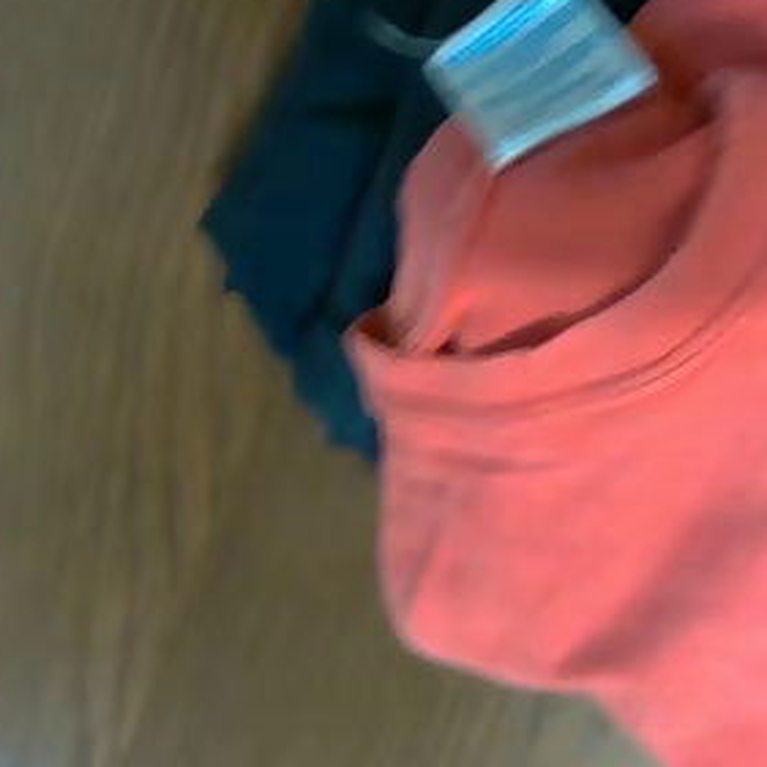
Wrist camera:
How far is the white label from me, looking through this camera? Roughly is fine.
17 centimetres

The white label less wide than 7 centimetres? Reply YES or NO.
YES

